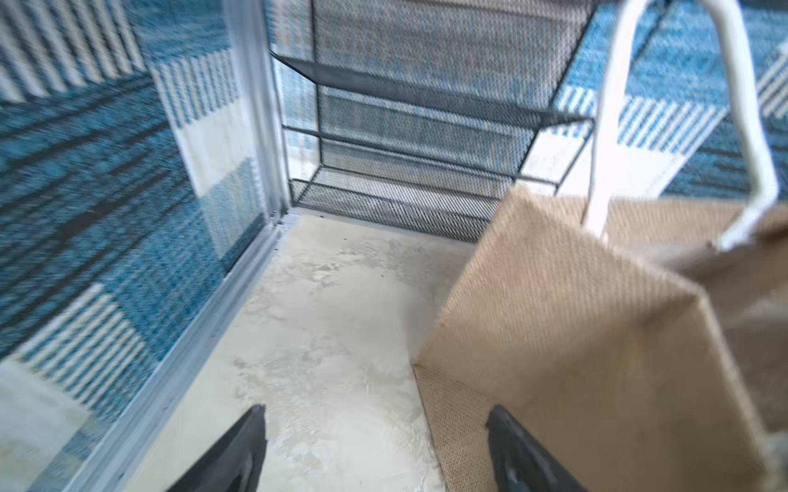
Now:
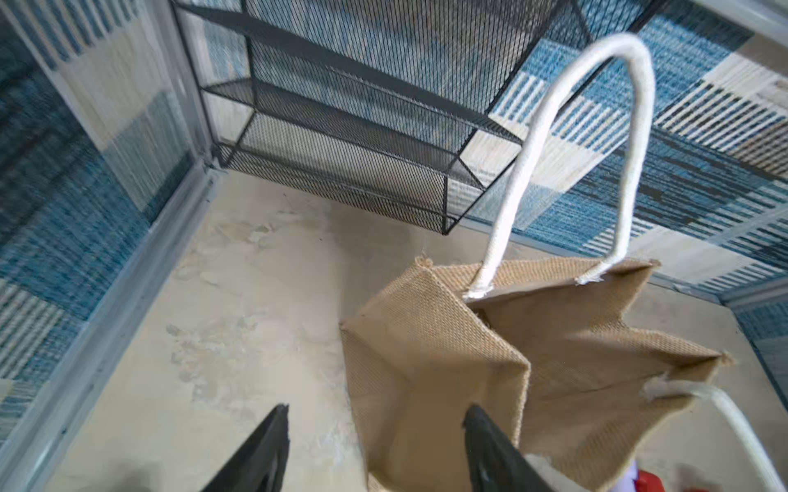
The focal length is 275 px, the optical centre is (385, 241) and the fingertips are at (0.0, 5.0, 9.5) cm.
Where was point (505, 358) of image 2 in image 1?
[658, 297]
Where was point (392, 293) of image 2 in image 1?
[480, 265]
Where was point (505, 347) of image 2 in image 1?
[654, 275]
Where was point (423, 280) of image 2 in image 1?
[522, 215]
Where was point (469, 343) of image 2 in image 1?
[598, 287]
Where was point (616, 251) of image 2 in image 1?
[761, 188]
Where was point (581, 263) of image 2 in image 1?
[717, 211]
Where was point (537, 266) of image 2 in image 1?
[656, 213]
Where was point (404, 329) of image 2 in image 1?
[500, 312]
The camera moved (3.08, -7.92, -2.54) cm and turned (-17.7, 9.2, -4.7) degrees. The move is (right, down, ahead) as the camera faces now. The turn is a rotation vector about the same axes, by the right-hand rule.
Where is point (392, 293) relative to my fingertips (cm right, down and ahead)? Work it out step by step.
Same point in image 1: (480, 265)
Lens distortion: small
Without the rotation = (480, 265) rotated by (17.7, -9.2, 4.7) degrees = (435, 185)
Shift in y = 185 - 293 = -108 px
Pixels from centre = 185 - 241 = -56 px
Depth = (focal length * move down - pixels from centre * move ahead) / shift = (275 * (-7.92) - (-56) * (-2.54)) / (-108) = (-2178 - 142.24) / (-108) = -2320.24 / (-108) = 21.5 cm
Right of the camera ≈ 0.5 cm
Down from the camera ≈ 3.8 cm
Offset = (right, down, depth) - fingertips = (0.5, 3.8, 21.5) - (0.0, 5.0, 9.5) = (0.5, -1.2, 12.0) cm
Would the fingertips close on that exact spot? no
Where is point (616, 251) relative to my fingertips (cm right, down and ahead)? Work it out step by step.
Same point in image 1: (761, 188)
Lens distortion: small
Without the rotation = (761, 188) rotated by (17.7, -9.2, 4.7) degrees = (686, 138)
Shift in y = 138 - 251 = -113 px
Pixels from centre = 138 - 241 = -103 px
Depth = (focal length * move down - pixels from centre * move ahead) / shift = (275 * (-7.92) - (-103) * (-2.54)) / (-113) = (-2178 - 261.62) / (-113) = -2439.62 / (-113) = 21.6 cm
Right of the camera = (x - centre x) * depth / focal length = (616 - 385) * 21.6 / 275 = 18.1 cm
Down from the camera = (y - centre y) * depth / focal length = (251 - 241) * 21.6 / 275 = 0.8 cm
Offset = (right, down, depth) - fingertips = (18.1, 0.8, 21.6) - (0.0, 5.0, 9.5) = (18.1, -4.2, 12.1) cm
Would the fingertips close on that exact spot? no
